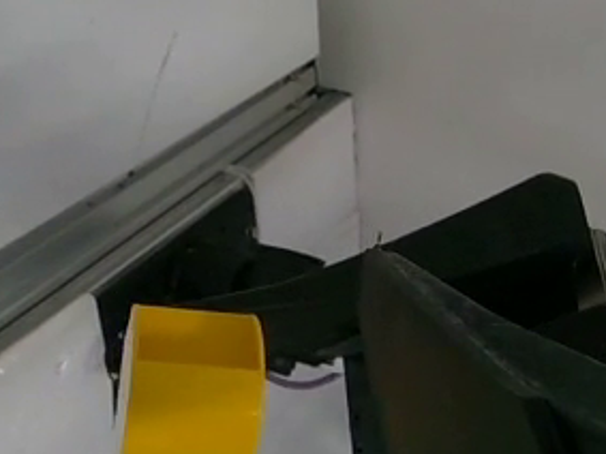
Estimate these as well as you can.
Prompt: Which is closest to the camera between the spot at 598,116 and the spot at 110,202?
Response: The spot at 110,202

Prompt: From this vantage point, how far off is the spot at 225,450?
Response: 8.2 inches

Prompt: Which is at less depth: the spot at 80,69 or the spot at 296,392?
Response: The spot at 80,69

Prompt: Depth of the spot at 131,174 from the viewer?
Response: 24.6 inches

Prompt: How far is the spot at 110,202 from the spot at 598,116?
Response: 17.0 inches

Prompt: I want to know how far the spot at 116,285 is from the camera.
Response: 24.3 inches

